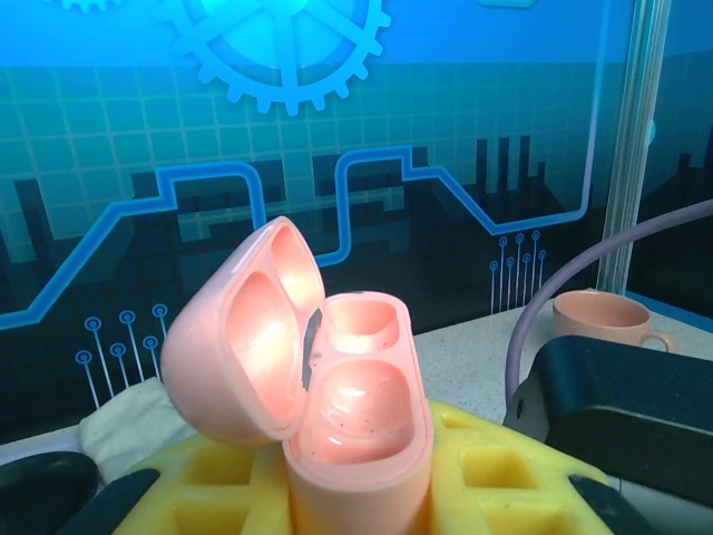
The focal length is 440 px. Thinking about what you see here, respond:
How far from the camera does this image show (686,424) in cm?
9.2

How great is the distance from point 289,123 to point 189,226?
0.177 m

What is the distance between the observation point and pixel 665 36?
69.6 cm

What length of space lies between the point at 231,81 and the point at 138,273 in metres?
0.252

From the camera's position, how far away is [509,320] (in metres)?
0.730

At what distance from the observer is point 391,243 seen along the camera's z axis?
25.44 inches

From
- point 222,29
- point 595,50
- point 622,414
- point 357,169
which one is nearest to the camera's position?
point 622,414

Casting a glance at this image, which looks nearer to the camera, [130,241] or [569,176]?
[130,241]

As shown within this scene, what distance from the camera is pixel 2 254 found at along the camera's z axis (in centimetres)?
45.6

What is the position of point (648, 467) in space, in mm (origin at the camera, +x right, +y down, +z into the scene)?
(66, 45, 96)

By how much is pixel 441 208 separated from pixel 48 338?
543mm

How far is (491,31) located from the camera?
0.621 metres

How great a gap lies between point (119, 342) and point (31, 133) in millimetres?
250

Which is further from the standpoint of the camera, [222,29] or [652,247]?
[652,247]

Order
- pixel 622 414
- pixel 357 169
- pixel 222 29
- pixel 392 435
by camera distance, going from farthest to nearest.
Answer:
pixel 357 169
pixel 222 29
pixel 622 414
pixel 392 435

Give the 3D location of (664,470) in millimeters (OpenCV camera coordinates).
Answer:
(68, 45, 95)

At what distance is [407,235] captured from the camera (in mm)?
654

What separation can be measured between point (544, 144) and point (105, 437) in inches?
29.23

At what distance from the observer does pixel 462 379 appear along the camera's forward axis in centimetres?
57.5

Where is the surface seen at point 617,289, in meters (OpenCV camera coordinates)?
(0.507, 0.043, 0.834)

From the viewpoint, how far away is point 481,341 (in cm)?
66.6

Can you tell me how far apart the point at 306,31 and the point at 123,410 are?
19.43 inches

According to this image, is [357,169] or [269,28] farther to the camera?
[357,169]
